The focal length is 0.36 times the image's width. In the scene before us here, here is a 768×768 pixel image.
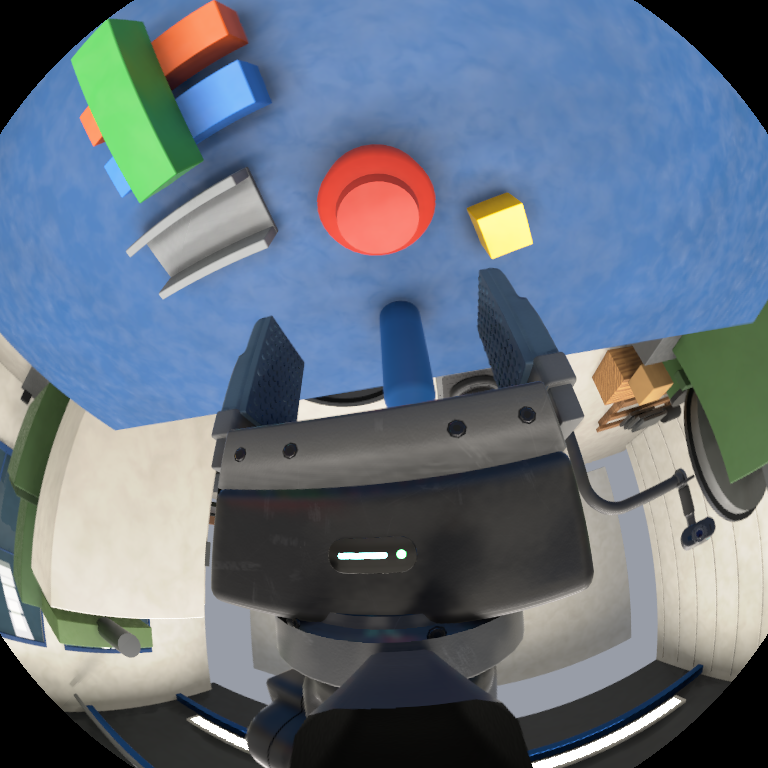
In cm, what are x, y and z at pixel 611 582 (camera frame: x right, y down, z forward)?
(679.6, 593.0, 467.1)

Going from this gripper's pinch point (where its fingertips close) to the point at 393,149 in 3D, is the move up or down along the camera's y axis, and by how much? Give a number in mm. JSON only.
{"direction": "up", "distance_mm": 179}

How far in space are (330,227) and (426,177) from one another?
9.7 centimetres

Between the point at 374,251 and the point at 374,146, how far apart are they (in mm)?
107

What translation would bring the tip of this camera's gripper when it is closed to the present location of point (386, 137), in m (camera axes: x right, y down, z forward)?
(0.005, -0.211, 0.067)

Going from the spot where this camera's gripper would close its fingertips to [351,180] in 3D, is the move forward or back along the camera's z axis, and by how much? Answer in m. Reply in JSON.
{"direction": "forward", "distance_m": 0.051}

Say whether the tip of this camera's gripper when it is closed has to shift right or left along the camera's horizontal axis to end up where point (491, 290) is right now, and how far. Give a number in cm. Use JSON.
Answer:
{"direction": "right", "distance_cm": 4.3}

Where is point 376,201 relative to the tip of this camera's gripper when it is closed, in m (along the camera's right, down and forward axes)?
(-0.004, -0.110, 0.053)

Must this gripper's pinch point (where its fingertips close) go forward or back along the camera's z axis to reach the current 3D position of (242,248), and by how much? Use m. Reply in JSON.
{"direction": "forward", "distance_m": 0.115}

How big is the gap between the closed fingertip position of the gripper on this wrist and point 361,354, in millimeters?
341

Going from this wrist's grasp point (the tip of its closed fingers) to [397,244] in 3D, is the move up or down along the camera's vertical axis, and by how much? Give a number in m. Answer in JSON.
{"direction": "up", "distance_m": 0.088}

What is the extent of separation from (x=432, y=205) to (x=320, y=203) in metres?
0.099

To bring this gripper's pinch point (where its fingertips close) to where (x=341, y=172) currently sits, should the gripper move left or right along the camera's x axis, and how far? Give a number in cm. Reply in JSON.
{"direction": "left", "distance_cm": 3.3}

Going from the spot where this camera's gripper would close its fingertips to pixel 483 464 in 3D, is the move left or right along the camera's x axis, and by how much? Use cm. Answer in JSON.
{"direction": "right", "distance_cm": 2.4}

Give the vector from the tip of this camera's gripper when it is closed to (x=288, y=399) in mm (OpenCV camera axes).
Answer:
(-43, 38, -3)

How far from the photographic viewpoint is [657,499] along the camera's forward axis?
3.574 m

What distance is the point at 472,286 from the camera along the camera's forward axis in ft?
1.171

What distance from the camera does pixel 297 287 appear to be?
34.5 cm

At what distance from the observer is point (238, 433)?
7.6 centimetres

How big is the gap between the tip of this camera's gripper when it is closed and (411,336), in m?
0.209
